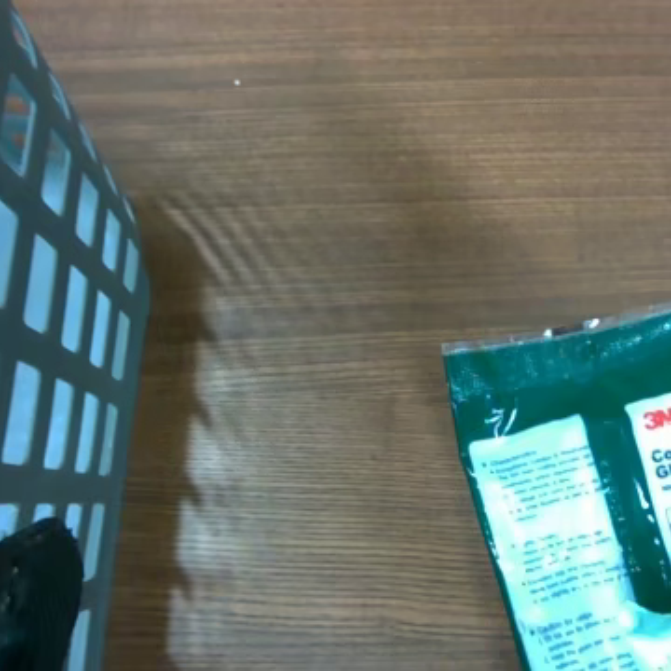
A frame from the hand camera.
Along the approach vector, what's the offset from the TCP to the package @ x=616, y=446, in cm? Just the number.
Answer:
14.2
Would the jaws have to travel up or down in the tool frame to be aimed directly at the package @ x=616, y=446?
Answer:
down
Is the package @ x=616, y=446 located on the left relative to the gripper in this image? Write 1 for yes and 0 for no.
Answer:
0
